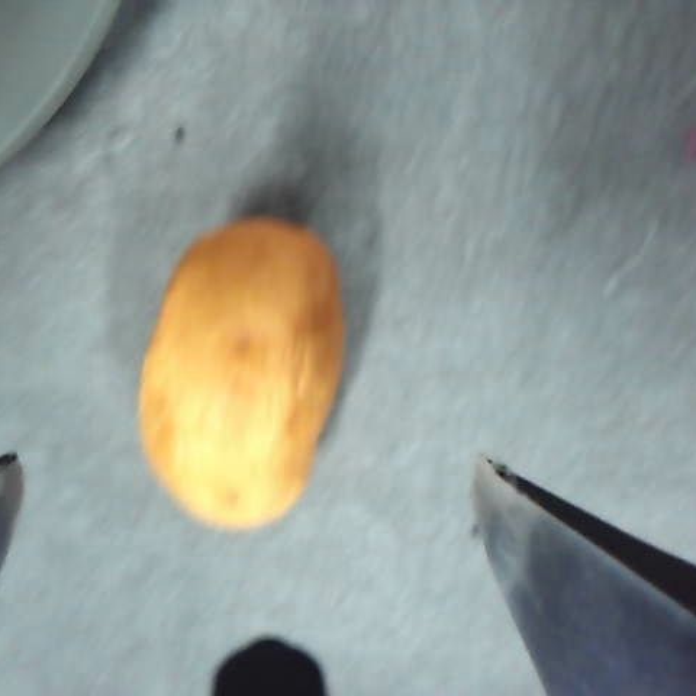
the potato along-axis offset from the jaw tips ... 5 cm
